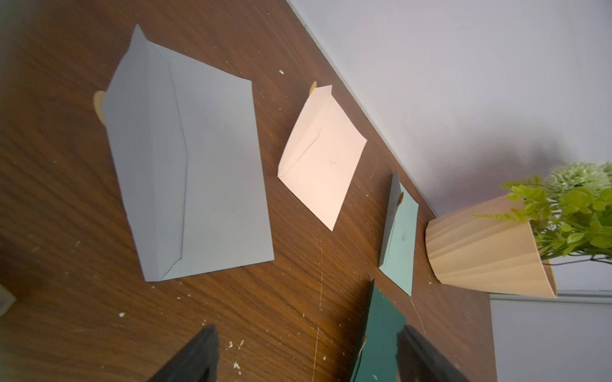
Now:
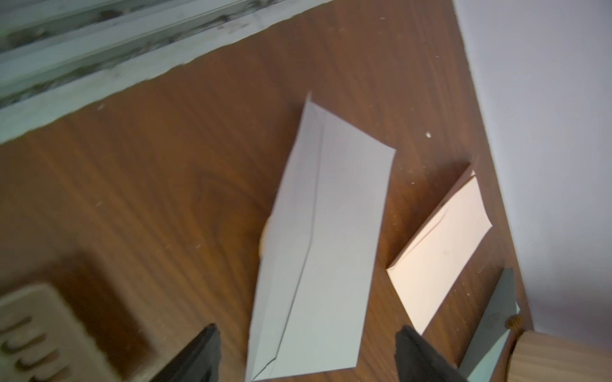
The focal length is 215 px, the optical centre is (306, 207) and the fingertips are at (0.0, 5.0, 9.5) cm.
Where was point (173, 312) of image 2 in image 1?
[41, 223]
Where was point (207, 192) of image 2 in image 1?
[52, 113]
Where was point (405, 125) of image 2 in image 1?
[256, 64]
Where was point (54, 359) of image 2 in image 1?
out of view
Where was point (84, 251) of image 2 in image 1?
out of view
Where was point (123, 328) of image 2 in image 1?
out of view
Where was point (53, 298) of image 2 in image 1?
out of view
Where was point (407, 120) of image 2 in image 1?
[257, 60]
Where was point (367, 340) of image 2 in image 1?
[279, 237]
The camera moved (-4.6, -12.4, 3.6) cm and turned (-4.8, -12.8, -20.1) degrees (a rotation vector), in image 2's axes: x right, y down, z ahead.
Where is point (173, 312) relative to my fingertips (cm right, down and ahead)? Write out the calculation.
Same point in image 1: (41, 223)
Lens distortion: small
Without the rotation = (41, 223) rotated by (4.8, 12.8, 20.1) degrees = (145, 136)
Shift in y = 136 - 312 = -176 px
Pixels from centre = 136 - 207 = -71 px
Depth = (focal length * move down - pixels from centre * move ahead) / shift = (215 * (-12.4) - (-71) * 3.6) / (-176) = (-2666 - (-255.6)) / (-176) = -2410.4 / (-176) = 13.7 cm
Right of the camera ≈ -8.5 cm
Down from the camera ≈ 6.2 cm
From the fingertips = (right, down, depth) - fingertips = (-8.5, 6.2, 13.7) - (0.0, 5.0, 9.5) = (-8.5, 1.2, 4.2) cm
Would closing now pinch that exact spot? no
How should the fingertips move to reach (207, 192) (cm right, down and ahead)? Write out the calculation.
Same point in image 1: (52, 113)
Lens distortion: small
Without the rotation = (52, 113) rotated by (4.8, 12.8, 20.1) degrees = (175, 46)
Shift in y = 46 - 192 = -146 px
Pixels from centre = 46 - 207 = -161 px
Depth = (focal length * move down - pixels from centre * move ahead) / shift = (215 * (-12.4) - (-161) * 3.6) / (-146) = (-2666 - (-579.6)) / (-146) = -2086.4 / (-146) = 14.3 cm
Right of the camera = (x - centre x) * depth / focal length = (207 - 306) * 14.3 / 215 = -6.6 cm
Down from the camera = (y - centre y) * depth / focal length = (192 - 207) * 14.3 / 215 = -1.0 cm
From the fingertips = (right, down, depth) - fingertips = (-6.6, -1.0, 14.3) - (0.0, 5.0, 9.5) = (-6.6, -6.0, 4.8) cm
Would closing now pinch that exact spot? no
